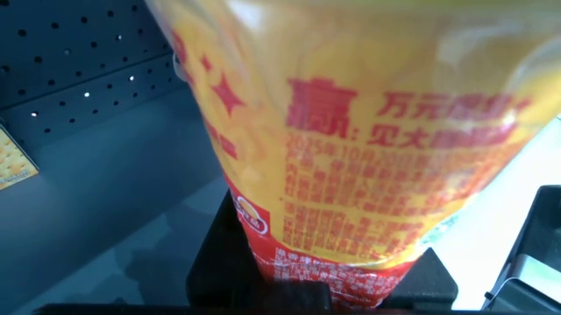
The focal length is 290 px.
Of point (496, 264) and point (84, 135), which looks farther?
point (496, 264)

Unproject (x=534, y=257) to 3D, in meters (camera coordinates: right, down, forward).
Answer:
(0.375, 0.144, 0.426)

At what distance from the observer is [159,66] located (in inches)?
14.41

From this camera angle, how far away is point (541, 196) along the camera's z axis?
51.5 cm

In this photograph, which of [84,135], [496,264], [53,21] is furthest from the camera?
[496,264]

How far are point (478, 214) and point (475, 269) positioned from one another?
0.10 m

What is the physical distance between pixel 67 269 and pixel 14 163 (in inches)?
4.64

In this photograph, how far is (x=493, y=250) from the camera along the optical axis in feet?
1.45

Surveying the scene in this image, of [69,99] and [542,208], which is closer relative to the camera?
[69,99]

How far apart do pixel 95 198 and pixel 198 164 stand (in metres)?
0.11

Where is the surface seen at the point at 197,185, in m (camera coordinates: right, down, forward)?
(-0.090, 0.028, 0.317)

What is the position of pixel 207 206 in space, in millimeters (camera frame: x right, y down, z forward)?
(-76, 48, 303)

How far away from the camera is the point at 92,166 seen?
0.31m

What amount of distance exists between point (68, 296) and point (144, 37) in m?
0.27

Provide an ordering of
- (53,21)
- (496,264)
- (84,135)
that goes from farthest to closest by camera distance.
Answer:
1. (496,264)
2. (84,135)
3. (53,21)

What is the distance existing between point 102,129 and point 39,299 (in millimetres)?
189

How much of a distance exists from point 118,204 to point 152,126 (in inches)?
4.41

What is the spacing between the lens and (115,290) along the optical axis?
0.24 meters

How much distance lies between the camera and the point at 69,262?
0.25m

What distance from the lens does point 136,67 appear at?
344 millimetres

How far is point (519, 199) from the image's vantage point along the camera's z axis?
1.697 feet

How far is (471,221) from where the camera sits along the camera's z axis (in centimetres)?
46.6

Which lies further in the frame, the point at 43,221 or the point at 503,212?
the point at 503,212
